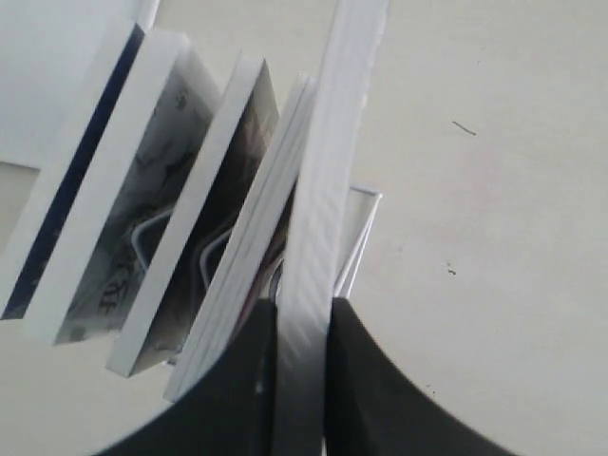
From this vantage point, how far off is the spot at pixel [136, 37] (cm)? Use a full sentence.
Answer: The estimated depth of the spot at pixel [136, 37] from the camera is 21.4 cm.
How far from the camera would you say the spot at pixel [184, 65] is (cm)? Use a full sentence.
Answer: From the lens, the spot at pixel [184, 65] is about 22.2 cm away.
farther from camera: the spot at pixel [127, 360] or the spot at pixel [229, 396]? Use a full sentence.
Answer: Of the spot at pixel [127, 360] and the spot at pixel [229, 396], the one sitting further away is the spot at pixel [127, 360].
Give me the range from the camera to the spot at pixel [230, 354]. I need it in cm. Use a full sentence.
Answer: The picture puts the spot at pixel [230, 354] at a depth of 8.8 cm.
